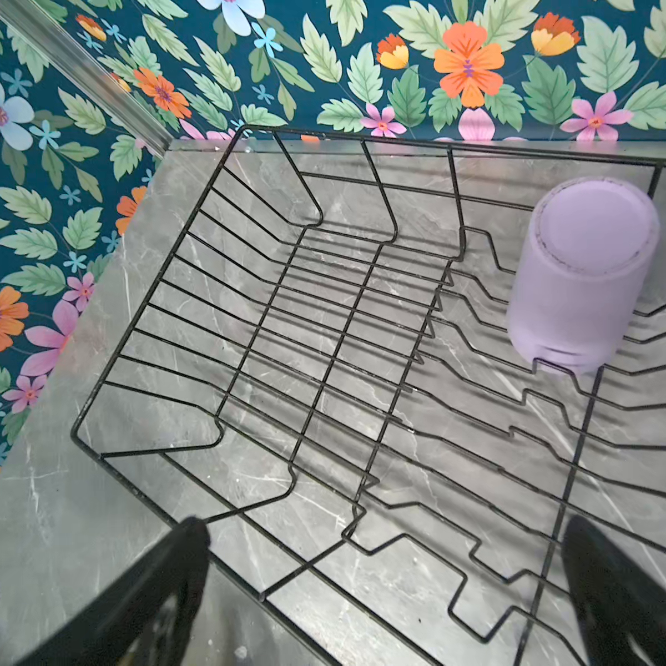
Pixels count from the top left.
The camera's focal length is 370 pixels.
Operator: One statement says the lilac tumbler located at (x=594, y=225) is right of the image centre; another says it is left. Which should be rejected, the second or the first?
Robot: the second
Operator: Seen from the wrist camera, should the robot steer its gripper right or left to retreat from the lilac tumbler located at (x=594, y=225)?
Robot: left
